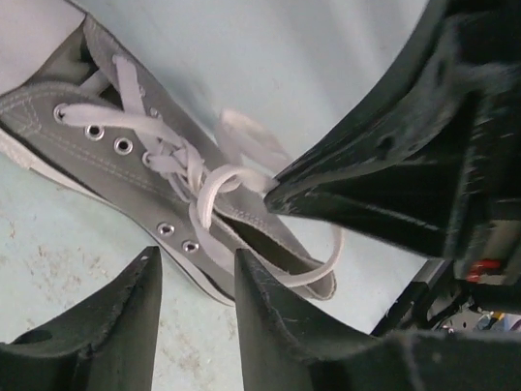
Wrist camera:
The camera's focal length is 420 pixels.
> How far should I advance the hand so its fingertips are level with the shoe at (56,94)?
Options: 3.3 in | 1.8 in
3.3 in
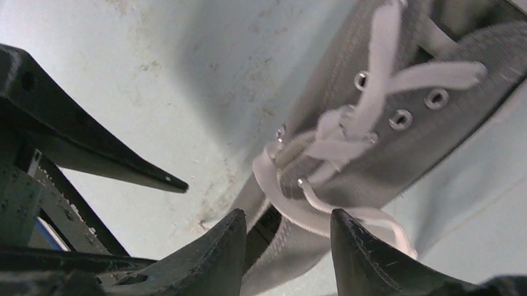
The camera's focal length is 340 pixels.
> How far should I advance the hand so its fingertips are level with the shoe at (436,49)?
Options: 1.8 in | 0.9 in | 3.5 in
1.8 in
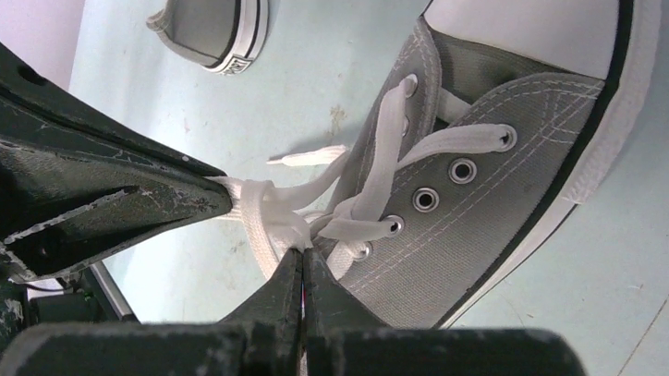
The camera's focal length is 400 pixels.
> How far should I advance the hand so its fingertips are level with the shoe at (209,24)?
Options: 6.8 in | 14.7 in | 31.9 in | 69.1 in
6.8 in
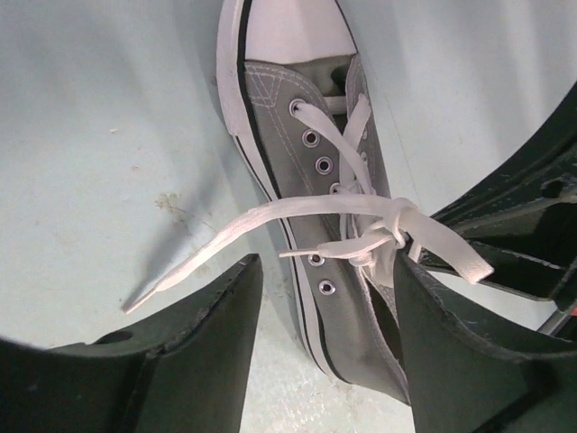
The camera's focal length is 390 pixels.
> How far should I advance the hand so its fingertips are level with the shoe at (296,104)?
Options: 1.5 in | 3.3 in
3.3 in
